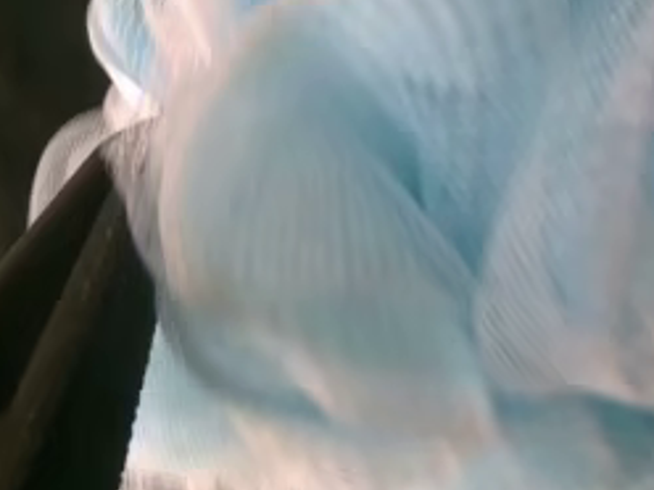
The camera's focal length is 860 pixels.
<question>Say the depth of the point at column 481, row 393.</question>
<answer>10.3cm</answer>
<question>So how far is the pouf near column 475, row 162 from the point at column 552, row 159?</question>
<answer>0.9cm</answer>
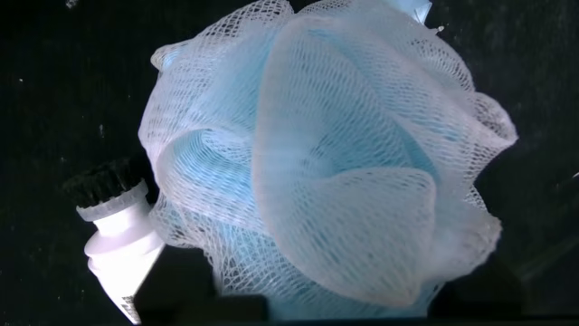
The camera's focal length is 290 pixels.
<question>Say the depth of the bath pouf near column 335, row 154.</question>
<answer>7.8cm</answer>
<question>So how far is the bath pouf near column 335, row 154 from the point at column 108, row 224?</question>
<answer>9.3cm</answer>
